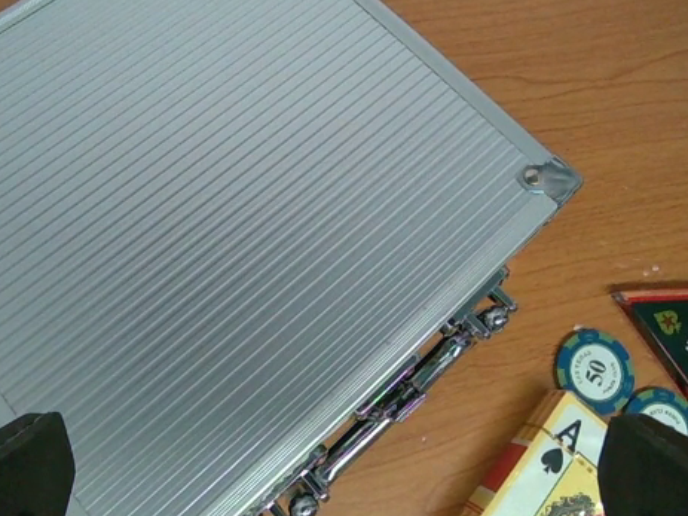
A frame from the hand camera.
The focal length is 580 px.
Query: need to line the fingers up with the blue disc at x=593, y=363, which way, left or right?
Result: right
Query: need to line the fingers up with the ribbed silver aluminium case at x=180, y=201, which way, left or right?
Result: left
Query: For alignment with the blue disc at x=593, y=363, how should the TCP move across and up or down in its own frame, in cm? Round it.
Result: right: 13cm, then down: 10cm
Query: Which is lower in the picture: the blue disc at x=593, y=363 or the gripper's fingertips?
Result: the gripper's fingertips
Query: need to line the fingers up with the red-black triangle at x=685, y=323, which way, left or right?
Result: right
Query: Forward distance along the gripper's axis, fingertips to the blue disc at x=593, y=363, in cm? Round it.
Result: 16cm
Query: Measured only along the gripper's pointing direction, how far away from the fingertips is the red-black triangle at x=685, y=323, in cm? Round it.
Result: 17cm
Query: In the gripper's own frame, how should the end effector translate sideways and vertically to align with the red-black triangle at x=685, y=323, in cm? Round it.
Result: right: 18cm, then down: 9cm
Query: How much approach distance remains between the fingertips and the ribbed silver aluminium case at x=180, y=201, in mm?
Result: 116mm
